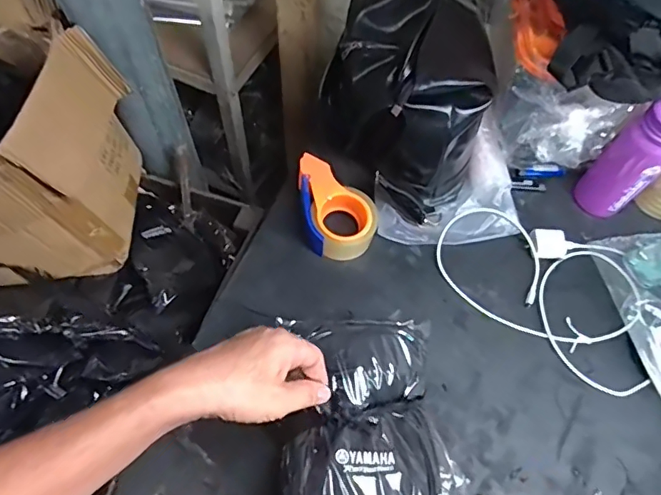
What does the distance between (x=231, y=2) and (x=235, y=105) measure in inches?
10.12

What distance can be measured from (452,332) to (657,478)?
30.7 cm

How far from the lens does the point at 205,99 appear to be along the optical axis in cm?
137.9

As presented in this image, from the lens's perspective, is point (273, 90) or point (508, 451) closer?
point (508, 451)

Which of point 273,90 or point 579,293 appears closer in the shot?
point 579,293

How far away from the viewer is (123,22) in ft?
2.23

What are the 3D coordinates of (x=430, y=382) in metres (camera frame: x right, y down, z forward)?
(0.136, 0.184, 0.679)

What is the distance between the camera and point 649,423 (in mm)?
659

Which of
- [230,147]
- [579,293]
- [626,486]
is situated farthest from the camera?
[230,147]

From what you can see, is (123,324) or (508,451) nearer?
(508,451)

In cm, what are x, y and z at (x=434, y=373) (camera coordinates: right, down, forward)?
(14.3, 17.3, 68.8)

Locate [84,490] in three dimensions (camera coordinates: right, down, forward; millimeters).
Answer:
(-175, 173, 355)

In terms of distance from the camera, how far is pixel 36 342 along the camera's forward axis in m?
0.84

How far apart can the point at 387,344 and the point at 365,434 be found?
10.0cm

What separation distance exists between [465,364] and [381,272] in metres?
0.18

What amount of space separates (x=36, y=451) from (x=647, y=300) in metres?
0.76

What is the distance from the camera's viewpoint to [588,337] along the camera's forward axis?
71.0cm

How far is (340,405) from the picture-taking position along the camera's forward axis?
0.54m

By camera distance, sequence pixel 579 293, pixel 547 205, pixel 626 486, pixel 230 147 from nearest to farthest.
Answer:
pixel 626 486 < pixel 579 293 < pixel 547 205 < pixel 230 147

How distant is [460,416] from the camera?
0.66m

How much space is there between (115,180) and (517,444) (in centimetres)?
69.4

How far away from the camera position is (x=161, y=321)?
851 mm

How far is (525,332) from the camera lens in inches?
27.67
